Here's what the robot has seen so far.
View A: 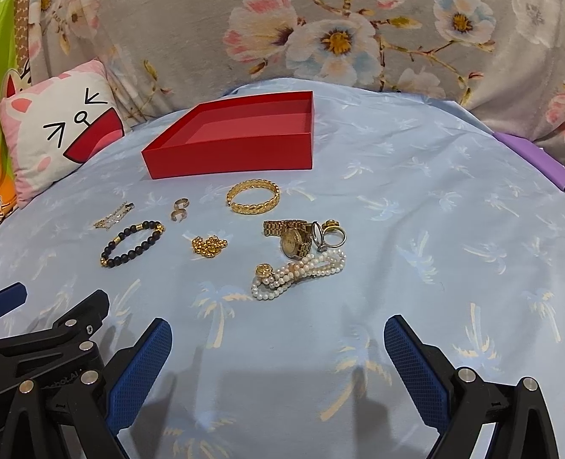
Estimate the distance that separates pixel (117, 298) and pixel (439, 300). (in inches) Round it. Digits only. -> 10
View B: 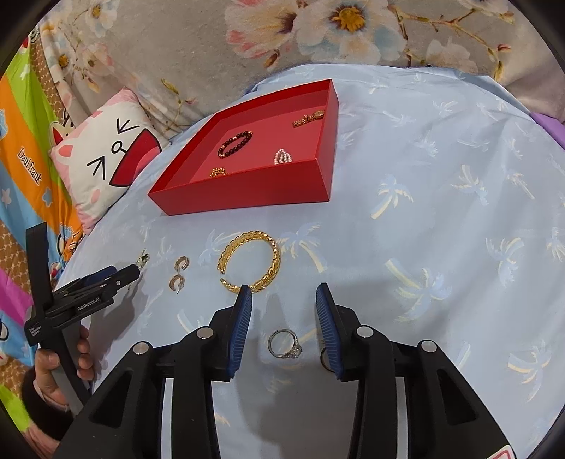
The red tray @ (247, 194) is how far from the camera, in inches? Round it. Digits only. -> 8
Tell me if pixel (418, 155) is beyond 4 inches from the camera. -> Yes.
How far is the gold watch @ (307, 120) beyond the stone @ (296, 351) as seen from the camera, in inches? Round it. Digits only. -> 7
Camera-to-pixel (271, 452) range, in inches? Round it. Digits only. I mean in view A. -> 4
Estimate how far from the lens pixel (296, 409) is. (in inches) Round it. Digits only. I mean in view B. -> 4
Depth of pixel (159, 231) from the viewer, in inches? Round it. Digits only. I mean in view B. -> 11
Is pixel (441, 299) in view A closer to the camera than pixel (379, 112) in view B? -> Yes.
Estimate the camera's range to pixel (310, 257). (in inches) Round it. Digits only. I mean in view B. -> 7
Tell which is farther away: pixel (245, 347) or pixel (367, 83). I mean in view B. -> pixel (367, 83)
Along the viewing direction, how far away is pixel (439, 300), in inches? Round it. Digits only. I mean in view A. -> 6
